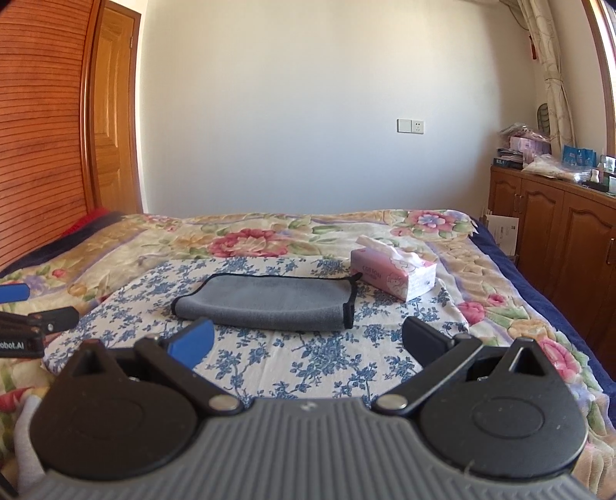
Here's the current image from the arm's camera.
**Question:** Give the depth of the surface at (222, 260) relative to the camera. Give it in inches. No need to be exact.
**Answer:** 28 in.

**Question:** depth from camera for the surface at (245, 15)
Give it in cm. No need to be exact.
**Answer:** 141 cm.

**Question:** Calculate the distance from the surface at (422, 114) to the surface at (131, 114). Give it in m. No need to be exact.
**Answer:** 2.06 m.

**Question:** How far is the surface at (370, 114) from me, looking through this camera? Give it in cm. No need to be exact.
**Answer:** 161 cm.

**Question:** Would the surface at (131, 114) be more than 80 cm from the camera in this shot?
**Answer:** Yes.

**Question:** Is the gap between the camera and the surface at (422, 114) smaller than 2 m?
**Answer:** Yes.

